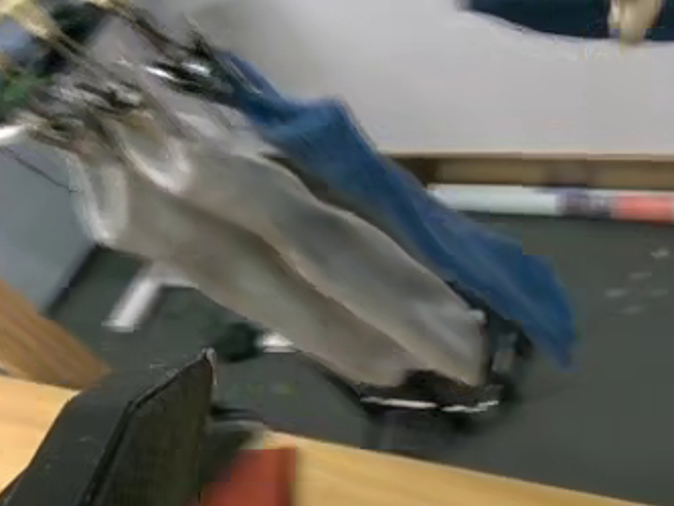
Measure pixel (63,363) to pixel (179,498), straight line.
A. 11 in
B. 5 in
C. 22 in
Answer: C
Pixel (173,397) and pixel (63,363): which is further from the camera?
A. pixel (173,397)
B. pixel (63,363)
Answer: B
From this vantage point, how far off is pixel (415,476)?
A. 36 in
B. 14 in
C. 9 in
D. 23 in
Answer: B
Compute the depth of pixel (179,478) in camera coordinates.
A. 7 in
B. 4 in
Answer: B
I'd like the distance from the camera to pixel (179,498).
A. 2 in
B. 4 in
Answer: B
